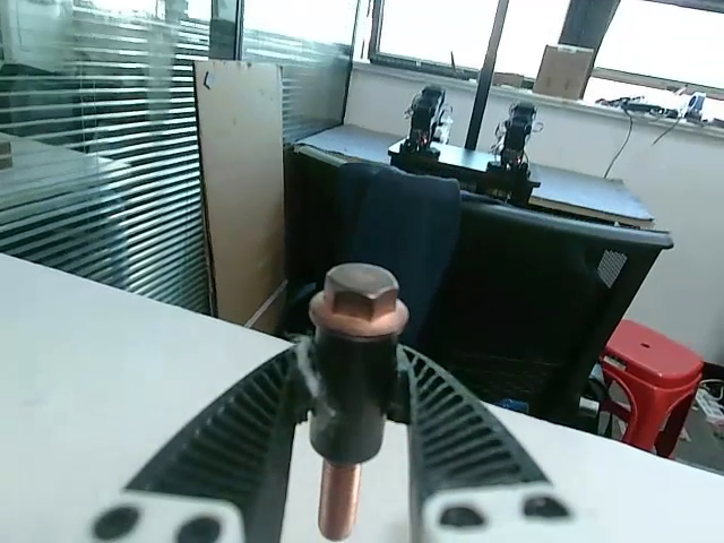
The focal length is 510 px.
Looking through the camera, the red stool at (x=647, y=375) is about 1.20 meters away.
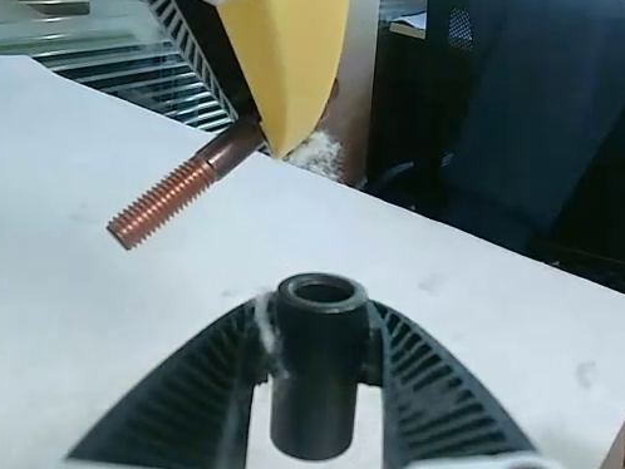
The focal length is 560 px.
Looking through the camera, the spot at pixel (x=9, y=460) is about 0.24 meters away.
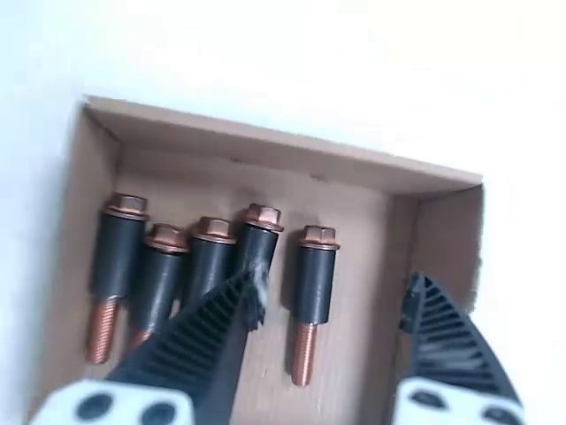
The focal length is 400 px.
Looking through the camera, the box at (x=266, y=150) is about 0.15 meters away.
